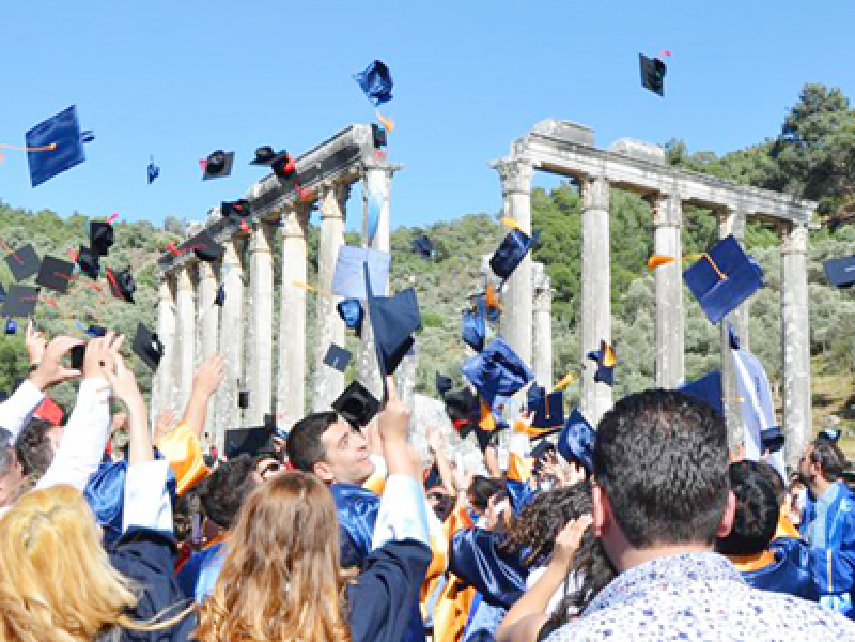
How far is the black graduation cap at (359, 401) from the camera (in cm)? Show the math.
Edge pixels: (341, 392), (373, 419)
Actual size ≈ 23.9 cm
Apparent size = sqrt((373 - 341)^2 + (419 - 392)^2) = 42 px
Focal length ≈ 1160 px
Distance = focal length * actual size / apparent size = 1160 * 23.9 / 42 = 660.1 cm
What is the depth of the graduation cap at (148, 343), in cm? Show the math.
Edge pixels: (134, 330), (162, 359)
Actual size ≈ 31.6 cm
Apparent size = sqrt((162 - 134)^2 + (359 - 330)^2) = 40 px
Distance = focal length * actual size / apparent size = 1160 * 31.6 / 40 = 916.4 cm
